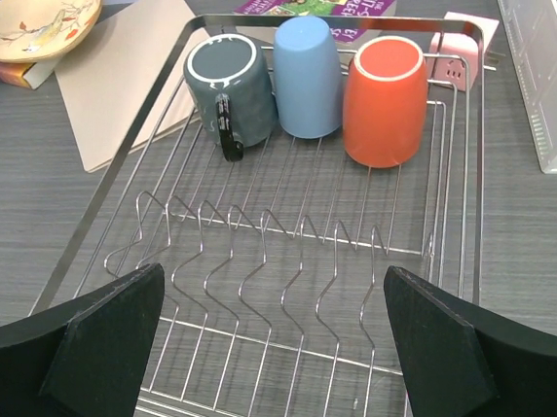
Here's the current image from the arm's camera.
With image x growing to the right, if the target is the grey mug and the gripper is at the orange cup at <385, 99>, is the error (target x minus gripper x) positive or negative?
negative
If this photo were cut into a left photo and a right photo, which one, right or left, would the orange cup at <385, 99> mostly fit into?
right
